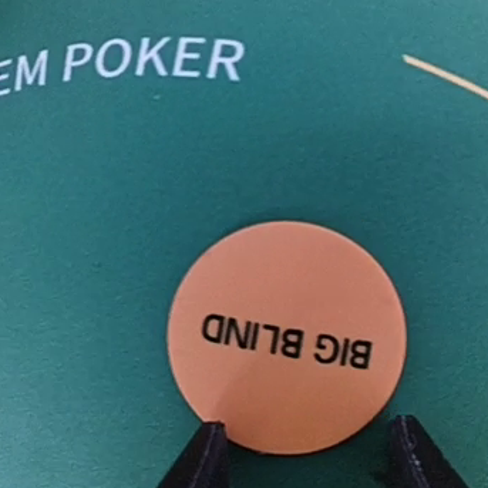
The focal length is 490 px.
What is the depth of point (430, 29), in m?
0.113
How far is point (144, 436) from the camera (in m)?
0.095
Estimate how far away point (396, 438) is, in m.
0.088
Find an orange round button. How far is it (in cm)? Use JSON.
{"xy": [289, 335], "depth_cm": 9.7}
